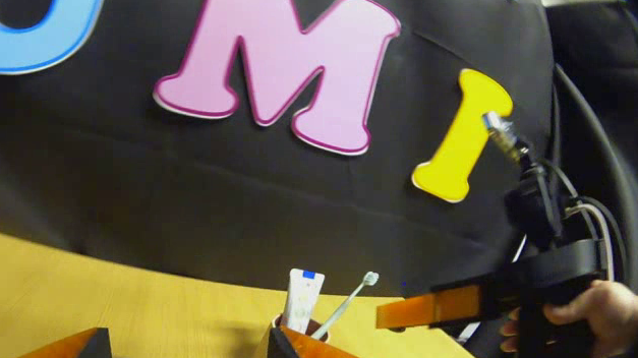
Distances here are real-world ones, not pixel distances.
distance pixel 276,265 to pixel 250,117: 32.7 cm.
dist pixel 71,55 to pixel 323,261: 61.1 cm.
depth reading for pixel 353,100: 54.6 cm.
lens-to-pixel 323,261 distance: 64.7 cm.
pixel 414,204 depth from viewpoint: 67.9 cm.
